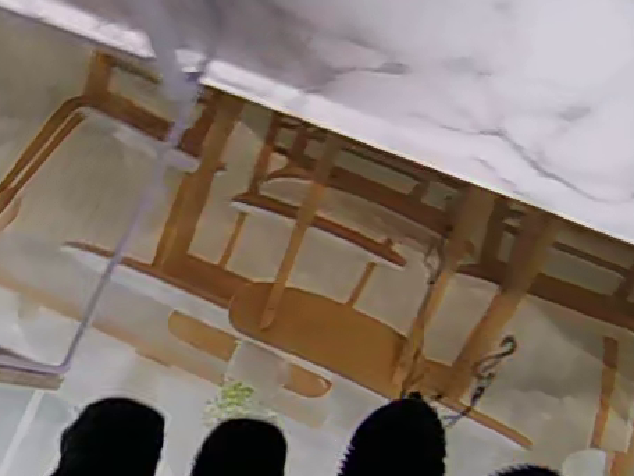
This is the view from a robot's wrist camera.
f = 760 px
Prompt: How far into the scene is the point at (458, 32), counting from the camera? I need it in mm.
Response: About 296 millimetres from the camera.

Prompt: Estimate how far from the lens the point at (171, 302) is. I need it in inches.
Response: Approximately 25.6 inches.

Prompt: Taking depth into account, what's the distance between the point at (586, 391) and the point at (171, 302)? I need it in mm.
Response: I get 347 millimetres.

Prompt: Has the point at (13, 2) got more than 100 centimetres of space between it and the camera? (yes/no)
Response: No.

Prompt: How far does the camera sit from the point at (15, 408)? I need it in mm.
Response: The point at (15, 408) sits about 608 millimetres away.

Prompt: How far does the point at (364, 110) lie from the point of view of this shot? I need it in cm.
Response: It's roughly 38.9 centimetres from the lens.

